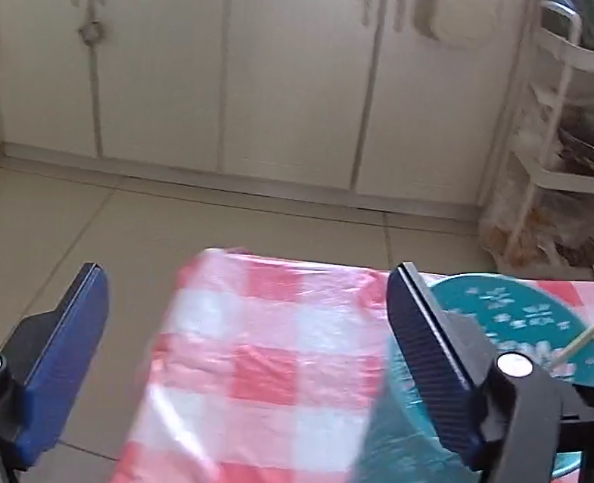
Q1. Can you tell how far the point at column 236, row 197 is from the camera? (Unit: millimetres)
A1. 1311 mm

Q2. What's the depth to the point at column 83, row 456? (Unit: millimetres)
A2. 670 mm

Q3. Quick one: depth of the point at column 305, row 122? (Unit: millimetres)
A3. 1158 mm

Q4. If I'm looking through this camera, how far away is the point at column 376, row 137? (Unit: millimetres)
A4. 1164 mm

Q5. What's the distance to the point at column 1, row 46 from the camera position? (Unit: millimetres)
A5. 1052 mm

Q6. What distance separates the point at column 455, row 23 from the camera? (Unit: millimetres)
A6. 863 mm

